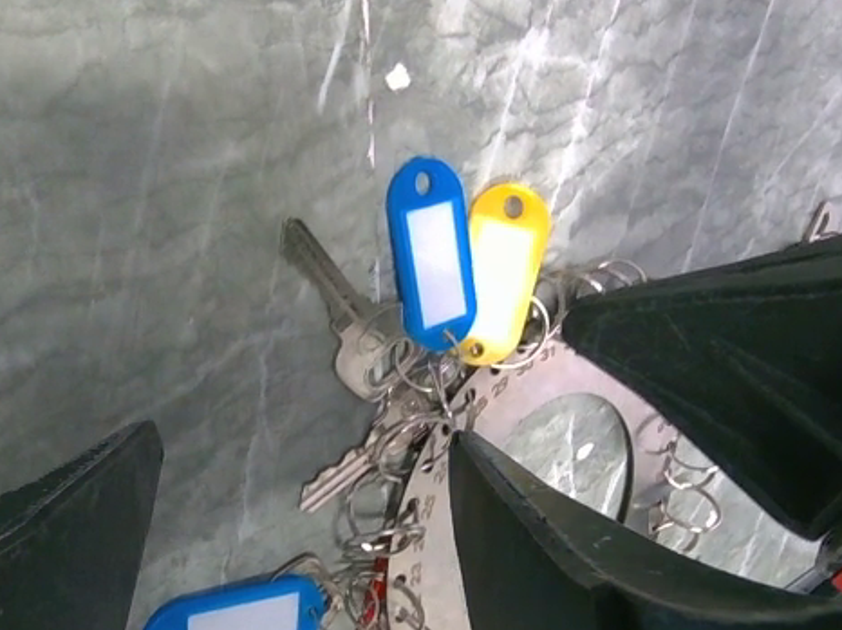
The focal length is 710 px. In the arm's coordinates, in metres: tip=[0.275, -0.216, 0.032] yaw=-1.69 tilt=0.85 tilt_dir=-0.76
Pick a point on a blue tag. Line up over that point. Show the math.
Blue tag: at (425, 195)
Where the gripper would land: (253, 416)
Offset right in the image ≈ 0.045 m
Offset up in the image ≈ 0.050 m
Image right, in the arm's axes = (cos(yaw), sin(yaw)) = (cos(-1.69), sin(-1.69)) = (-0.119, -0.993)
Image up, in the arm's axes = (-sin(yaw), cos(yaw)) = (0.993, -0.119)
Move = offset right * image right + offset up * image up = 0.045 * (-0.119, -0.993) + 0.050 * (0.993, -0.119) = (0.044, -0.051) m
New position = tip + move = (0.275, -0.216) + (0.044, -0.051) = (0.319, -0.267) m
Distance to move = sqrt(0.044^2 + (-0.051)^2) = 0.067 m
Lined up before moving (within 0.02 m)? 0.067 >= 0.02, so no
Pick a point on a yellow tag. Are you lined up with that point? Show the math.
Yellow tag: at (508, 219)
Where the gripper would land: (253, 416)
Offset right in the image ≈ 0.072 m
Offset up in the image ≈ 0.044 m
Image right, in the arm's axes = (cos(yaw), sin(yaw)) = (cos(-1.69), sin(-1.69)) = (-0.119, -0.993)
Image up, in the arm's axes = (-sin(yaw), cos(yaw)) = (0.993, -0.119)
Move = offset right * image right + offset up * image up = 0.072 * (-0.119, -0.993) + 0.044 * (0.993, -0.119) = (0.035, -0.077) m
New position = tip + move = (0.275, -0.216) + (0.035, -0.077) = (0.310, -0.293) m
Distance to move = sqrt(0.035^2 + (-0.077)^2) = 0.085 m
Lined up (within 0.02 m)? 0.085 >= 0.02, so no
